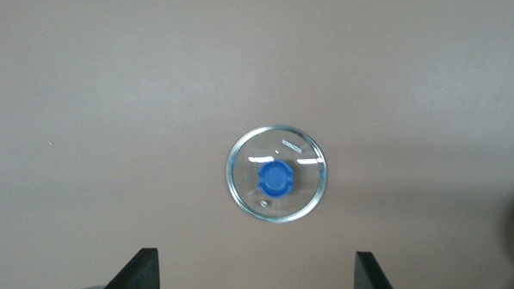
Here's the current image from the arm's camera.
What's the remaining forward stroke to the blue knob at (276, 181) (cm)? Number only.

36.5

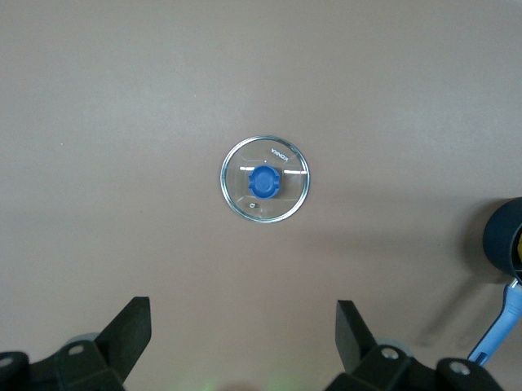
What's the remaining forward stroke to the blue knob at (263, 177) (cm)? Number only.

40.8

